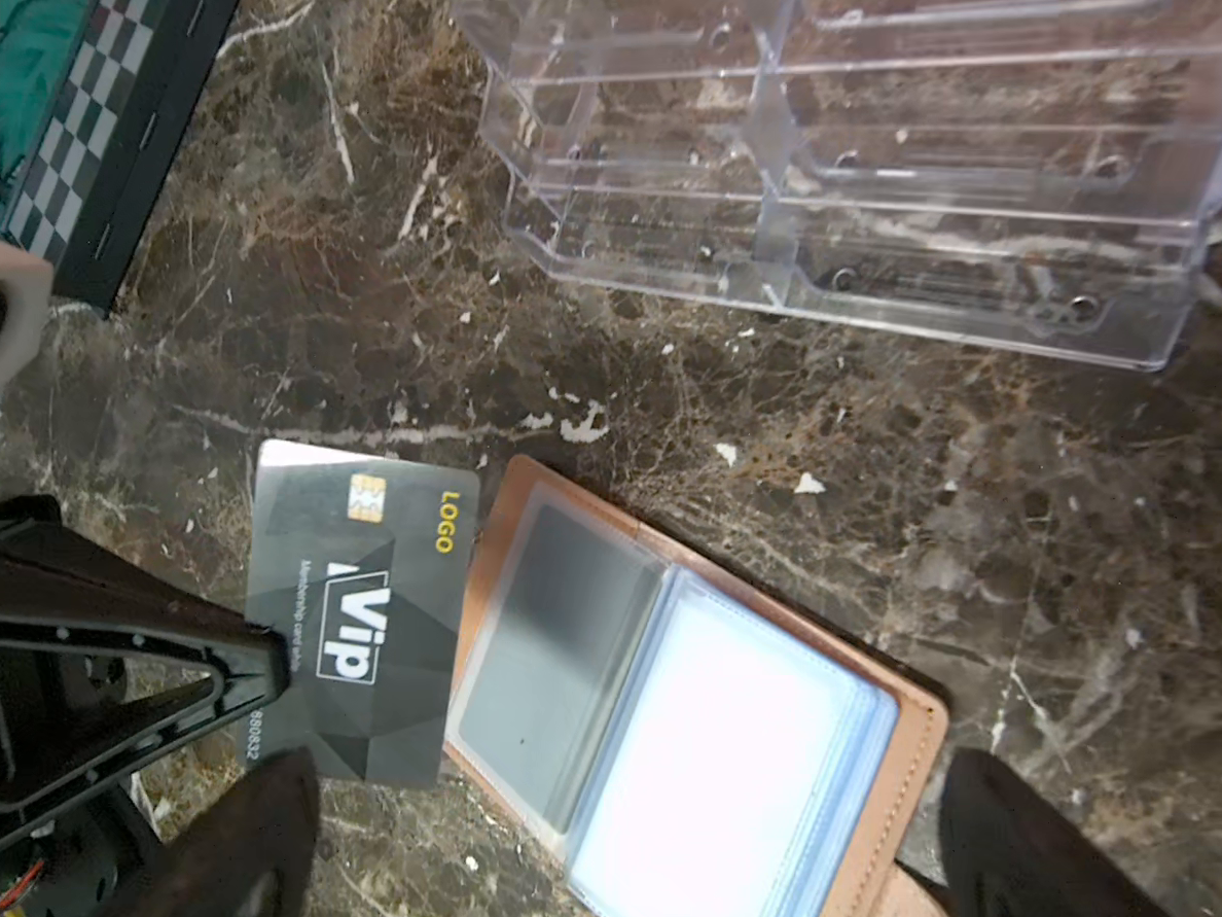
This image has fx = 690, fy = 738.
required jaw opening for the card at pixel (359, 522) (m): 0.054
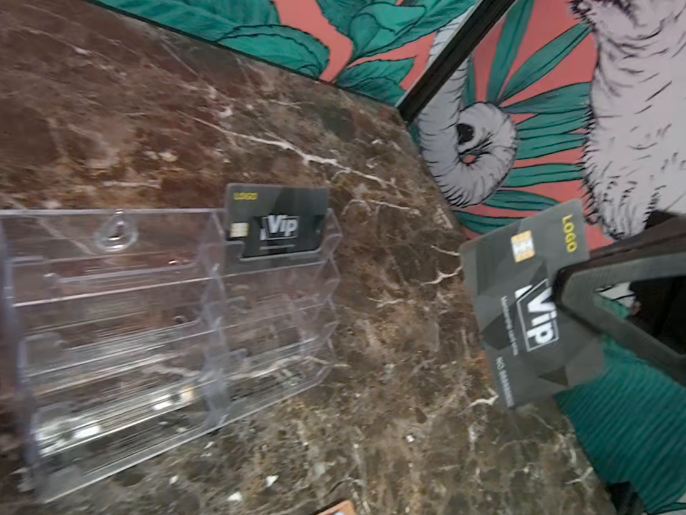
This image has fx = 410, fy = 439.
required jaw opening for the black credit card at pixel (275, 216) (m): 0.045
